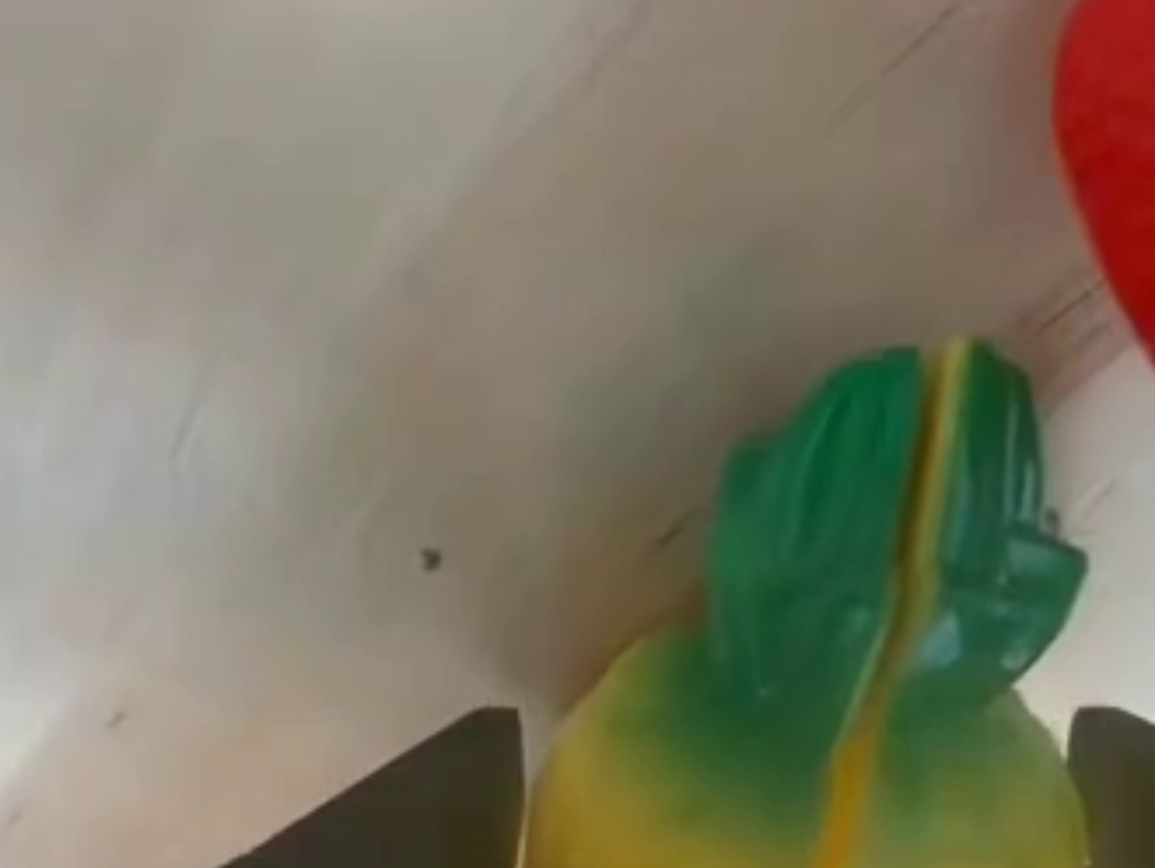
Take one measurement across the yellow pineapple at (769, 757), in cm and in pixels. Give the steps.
True span ≈ 4.4 cm
Opposite edges: (547, 757), (1065, 757)
Apparent span = 1065 - 547 = 518 px
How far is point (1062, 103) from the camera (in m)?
0.070
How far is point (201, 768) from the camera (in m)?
0.122
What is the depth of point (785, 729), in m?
0.089
